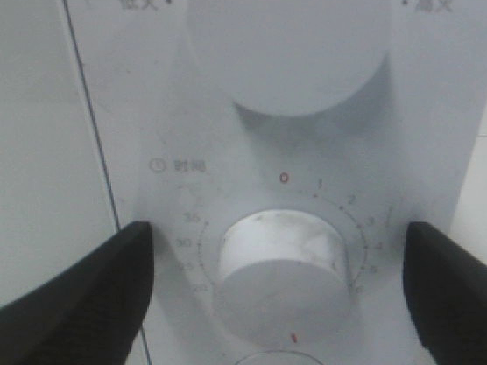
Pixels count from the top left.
| claw alignment to the larger power knob near (x=288, y=28) (inches; positive means left and down) | (0.0, -2.5) |
| distance from camera to the larger power knob near (x=288, y=28) (inches) | 3.0 |
